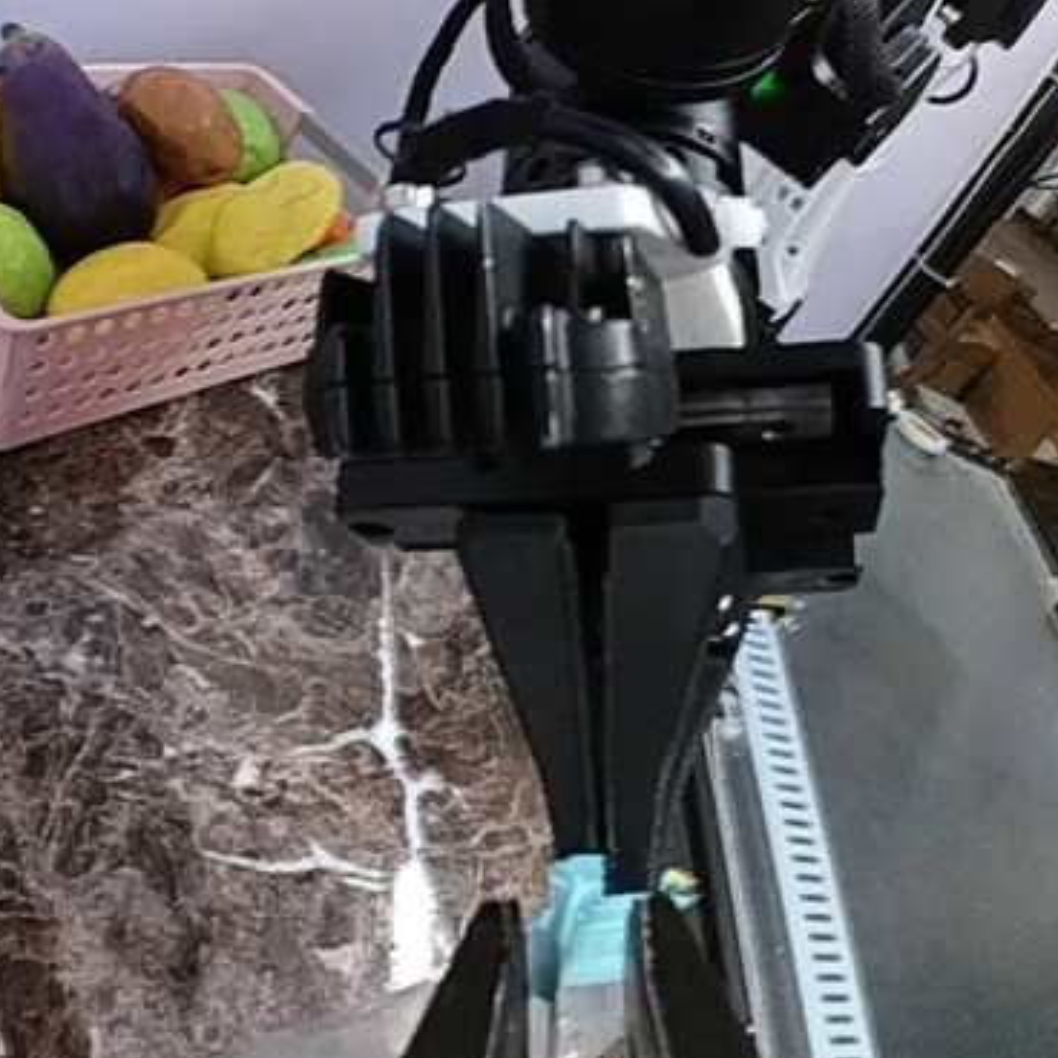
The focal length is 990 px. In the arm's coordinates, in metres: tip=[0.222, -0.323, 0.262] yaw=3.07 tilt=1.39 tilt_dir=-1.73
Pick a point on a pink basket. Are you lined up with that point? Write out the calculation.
Pink basket: pixel (33, 380)
Going straight down, the gripper lands: below the picture
Error right in the picture ≈ -0.150 m
Error up in the picture ≈ 0.271 m
Picture right, in the arm's axes = (cos(yaw), sin(yaw)) = (cos(3.07), sin(3.07)) = (-0.997, 0.072)
Picture up, in the arm's axes = (-sin(yaw), cos(yaw)) = (-0.072, -0.997)
Move = error right * picture right + error up * picture up = -0.150 * (-0.997, 0.072) + 0.271 * (-0.072, -0.997) = (0.130, -0.281) m
New position = tip + move = (0.222, -0.323) + (0.130, -0.281) = (0.352, -0.604) m
Distance to move = sqrt(0.130^2 + (-0.281)^2) = 0.310 m
Lined up (within 0.02 m)? 0.310 >= 0.02, so no
